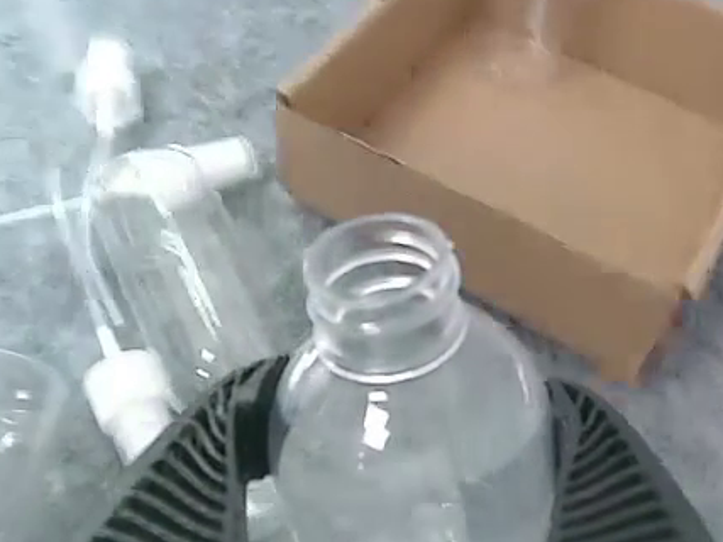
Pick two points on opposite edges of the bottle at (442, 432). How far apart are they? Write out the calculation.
True size ≈ 4.2 cm
Endpoints: (271, 432), (549, 432)
Size in pixels = 549 - 271 = 278 px
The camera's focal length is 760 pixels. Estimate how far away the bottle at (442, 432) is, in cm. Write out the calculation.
Distance from the camera = focal length * true size / size in pixels = 760 * 4.2 / 278 = 11.5 cm
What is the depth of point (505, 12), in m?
0.430
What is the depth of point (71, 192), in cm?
32.8
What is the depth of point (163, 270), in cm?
28.8
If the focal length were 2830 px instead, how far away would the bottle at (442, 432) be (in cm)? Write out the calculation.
Distance from the camera = focal length * true size / size in pixels = 2830 * 4.2 / 278 = 42.8 cm
